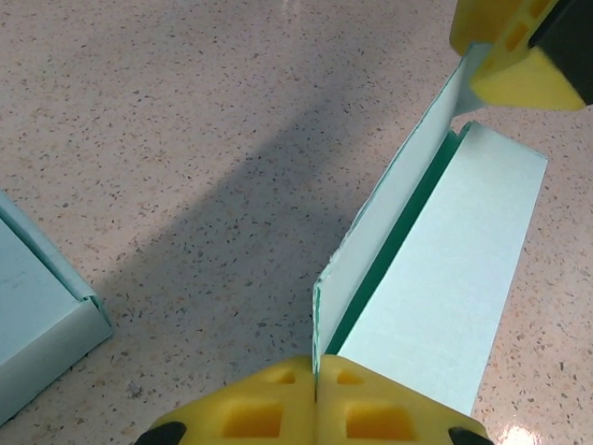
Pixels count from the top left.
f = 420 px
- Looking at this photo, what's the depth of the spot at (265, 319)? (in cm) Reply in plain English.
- The spot at (265, 319) sits about 24.0 centimetres away.
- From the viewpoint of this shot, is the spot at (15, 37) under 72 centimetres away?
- Yes
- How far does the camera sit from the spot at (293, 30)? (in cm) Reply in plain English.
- 40.0 centimetres or so.
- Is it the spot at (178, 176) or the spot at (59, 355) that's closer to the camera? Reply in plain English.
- Should be the spot at (59, 355).
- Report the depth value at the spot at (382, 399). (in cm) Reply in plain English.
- Depth: 7.0 centimetres.
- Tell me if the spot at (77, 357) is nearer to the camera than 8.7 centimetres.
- No
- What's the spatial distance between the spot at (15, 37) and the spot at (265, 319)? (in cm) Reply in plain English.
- 30.6 centimetres
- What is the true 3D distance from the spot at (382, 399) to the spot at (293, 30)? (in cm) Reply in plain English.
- Close to 39.3 centimetres.
